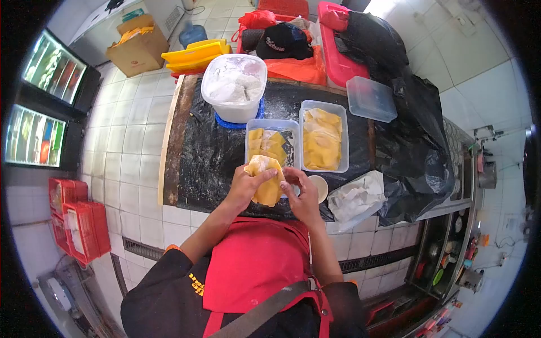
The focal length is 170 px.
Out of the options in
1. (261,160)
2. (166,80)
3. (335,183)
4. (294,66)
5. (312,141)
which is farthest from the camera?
(166,80)

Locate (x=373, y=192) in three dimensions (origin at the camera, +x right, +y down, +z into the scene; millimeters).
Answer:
(398, 94, 591)

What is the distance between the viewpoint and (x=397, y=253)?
5.030 ft

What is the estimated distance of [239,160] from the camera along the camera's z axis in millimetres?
567

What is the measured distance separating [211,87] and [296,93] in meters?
0.317

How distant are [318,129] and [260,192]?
1.013 ft

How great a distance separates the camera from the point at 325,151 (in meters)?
0.530

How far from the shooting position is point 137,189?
4.144 feet

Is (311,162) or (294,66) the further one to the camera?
(294,66)

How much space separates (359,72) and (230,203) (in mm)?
760

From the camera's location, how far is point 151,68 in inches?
51.10

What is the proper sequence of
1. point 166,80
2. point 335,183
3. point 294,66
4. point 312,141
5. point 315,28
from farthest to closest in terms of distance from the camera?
point 166,80 > point 315,28 > point 294,66 > point 335,183 > point 312,141

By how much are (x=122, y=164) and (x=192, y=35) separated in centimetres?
140.8

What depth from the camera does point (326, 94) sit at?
621 mm

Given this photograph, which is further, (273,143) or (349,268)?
(349,268)

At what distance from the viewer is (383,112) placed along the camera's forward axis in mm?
580

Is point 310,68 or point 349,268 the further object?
point 349,268

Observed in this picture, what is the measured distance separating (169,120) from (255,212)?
18.06 inches

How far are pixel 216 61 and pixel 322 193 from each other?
0.514 metres

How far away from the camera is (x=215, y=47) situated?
0.618m

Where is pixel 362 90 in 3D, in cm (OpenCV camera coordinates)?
(35.4, -30.7, 56.3)

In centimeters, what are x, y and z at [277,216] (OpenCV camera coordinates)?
(1.8, 15.7, 55.2)

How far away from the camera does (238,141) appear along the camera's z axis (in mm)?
565
